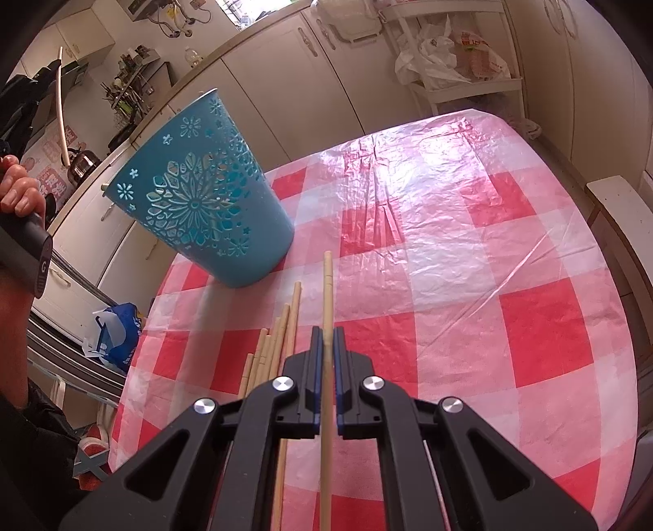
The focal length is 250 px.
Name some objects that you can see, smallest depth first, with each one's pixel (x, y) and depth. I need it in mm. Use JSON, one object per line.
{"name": "blue bucket", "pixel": [196, 184], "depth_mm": 148}
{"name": "white cabinet", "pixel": [365, 68], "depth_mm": 688}
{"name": "white cabinet", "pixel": [282, 69], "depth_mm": 719}
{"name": "white cabinet", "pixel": [166, 113], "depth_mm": 848}
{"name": "white cabinet", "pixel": [137, 270], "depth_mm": 1003}
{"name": "white cabinet", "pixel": [264, 146], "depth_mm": 1042}

